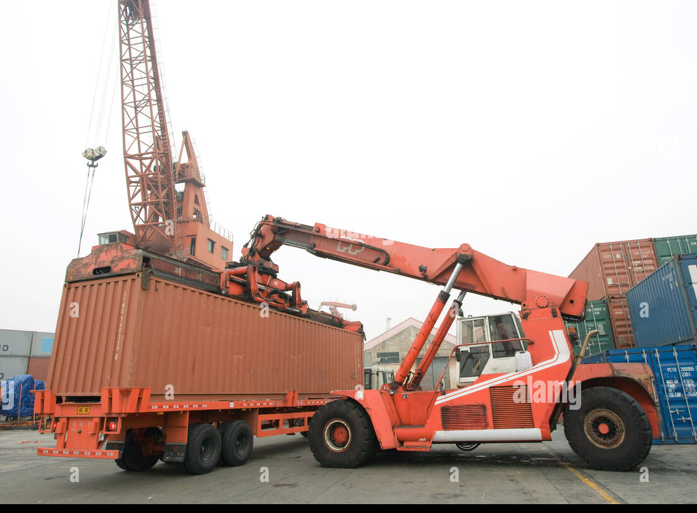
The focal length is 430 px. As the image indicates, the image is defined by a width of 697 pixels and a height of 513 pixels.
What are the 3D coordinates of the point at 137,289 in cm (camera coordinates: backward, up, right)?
(-731, -56, -353)

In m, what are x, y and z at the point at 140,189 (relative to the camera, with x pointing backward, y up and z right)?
(-30.14, 4.59, -14.36)

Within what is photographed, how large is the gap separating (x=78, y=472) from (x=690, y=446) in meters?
12.7

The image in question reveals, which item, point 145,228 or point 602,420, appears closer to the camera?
point 602,420

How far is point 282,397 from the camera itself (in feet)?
34.7

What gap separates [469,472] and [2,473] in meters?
9.47

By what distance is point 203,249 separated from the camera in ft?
117

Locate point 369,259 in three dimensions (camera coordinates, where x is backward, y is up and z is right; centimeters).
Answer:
(-898, -6, 44)

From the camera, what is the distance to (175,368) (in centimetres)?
769

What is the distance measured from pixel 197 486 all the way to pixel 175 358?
212cm

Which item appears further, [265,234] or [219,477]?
[265,234]

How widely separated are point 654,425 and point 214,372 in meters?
7.74

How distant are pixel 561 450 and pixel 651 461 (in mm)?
2002

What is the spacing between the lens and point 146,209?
30.4m

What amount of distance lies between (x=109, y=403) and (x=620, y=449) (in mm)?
7772

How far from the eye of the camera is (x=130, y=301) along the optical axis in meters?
7.31

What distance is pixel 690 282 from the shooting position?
9.80m

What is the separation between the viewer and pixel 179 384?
7716 millimetres

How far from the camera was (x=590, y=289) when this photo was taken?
17124 millimetres

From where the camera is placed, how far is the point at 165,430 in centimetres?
777
